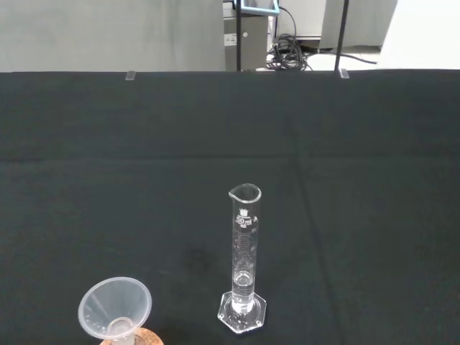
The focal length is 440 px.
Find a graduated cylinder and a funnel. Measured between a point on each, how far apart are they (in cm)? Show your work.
Graduated cylinder: pixel (244, 259), depth ≈ 46.8 cm
Funnel: pixel (116, 309), depth ≈ 42.3 cm
Difference in the image plane ≈ 12.9 cm
Depth difference = 46.8 - 42.3 = 4.5 cm
Distance = sqrt(difference in the image plane^2 + depth difference^2) = sqrt(12.9^2 + 4.5^2) = 13.7 cm
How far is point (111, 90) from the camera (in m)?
0.96
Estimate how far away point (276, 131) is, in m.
0.85
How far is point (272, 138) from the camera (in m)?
0.83
